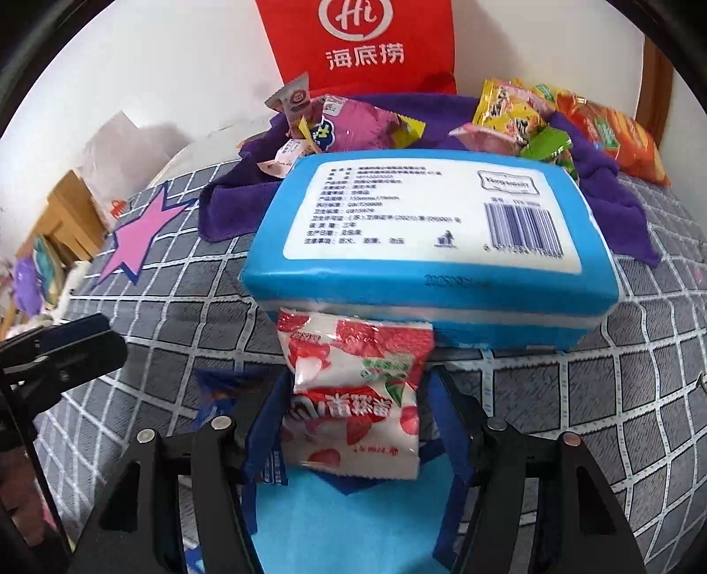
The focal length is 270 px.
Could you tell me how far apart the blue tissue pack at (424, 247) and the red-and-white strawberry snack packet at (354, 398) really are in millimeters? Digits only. 60
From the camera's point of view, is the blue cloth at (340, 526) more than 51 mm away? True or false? True
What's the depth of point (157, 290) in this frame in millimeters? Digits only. 182
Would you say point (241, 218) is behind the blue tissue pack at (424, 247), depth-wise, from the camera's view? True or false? True
